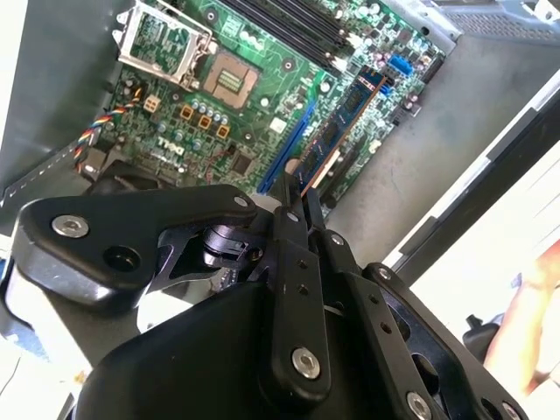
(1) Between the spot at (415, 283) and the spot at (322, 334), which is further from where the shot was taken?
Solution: That's the spot at (415, 283).
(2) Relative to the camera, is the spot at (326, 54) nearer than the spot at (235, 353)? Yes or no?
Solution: no
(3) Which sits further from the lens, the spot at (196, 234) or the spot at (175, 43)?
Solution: My answer is the spot at (175, 43).
